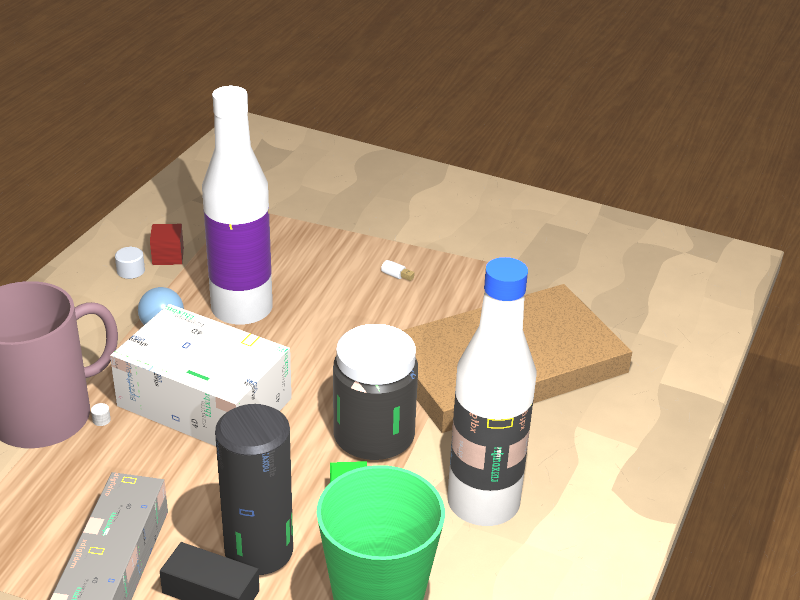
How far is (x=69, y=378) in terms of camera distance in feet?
3.40

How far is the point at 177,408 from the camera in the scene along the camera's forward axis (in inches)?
41.67

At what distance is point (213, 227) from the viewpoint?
1.14 metres

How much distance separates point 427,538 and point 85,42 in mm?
2612

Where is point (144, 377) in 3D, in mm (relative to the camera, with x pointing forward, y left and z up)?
(1057, 217, -66)

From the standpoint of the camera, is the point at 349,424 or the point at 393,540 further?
the point at 349,424

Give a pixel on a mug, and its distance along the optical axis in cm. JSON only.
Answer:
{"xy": [45, 363], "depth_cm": 100.8}

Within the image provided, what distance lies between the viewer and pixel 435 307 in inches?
48.40

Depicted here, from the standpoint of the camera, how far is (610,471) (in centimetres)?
105.3

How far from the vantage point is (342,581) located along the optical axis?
0.87 meters

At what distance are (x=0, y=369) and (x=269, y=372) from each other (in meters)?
0.22

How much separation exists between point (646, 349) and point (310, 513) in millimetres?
378

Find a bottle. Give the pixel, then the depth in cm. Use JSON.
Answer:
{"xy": [493, 404], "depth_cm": 92.2}

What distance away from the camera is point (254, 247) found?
1151 millimetres

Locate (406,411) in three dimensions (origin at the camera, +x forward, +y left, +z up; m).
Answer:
(1.030, -0.005, -0.092)

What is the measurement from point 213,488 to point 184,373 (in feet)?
0.33

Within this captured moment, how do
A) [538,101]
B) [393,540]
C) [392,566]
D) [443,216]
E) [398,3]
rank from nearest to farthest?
[392,566] → [393,540] → [443,216] → [538,101] → [398,3]

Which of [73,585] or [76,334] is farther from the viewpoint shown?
[76,334]

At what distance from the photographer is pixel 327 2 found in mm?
3479
